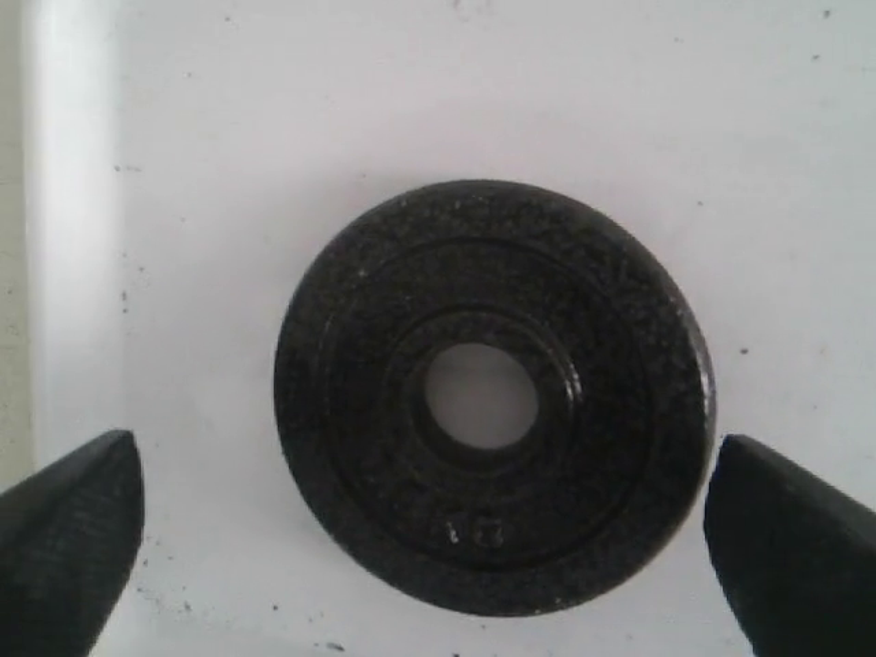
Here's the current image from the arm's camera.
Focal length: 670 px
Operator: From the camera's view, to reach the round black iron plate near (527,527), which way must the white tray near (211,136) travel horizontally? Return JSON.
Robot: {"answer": "right"}
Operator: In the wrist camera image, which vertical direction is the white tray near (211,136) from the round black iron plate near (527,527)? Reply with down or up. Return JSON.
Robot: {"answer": "up"}
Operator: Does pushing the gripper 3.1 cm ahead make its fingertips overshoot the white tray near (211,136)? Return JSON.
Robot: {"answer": false}
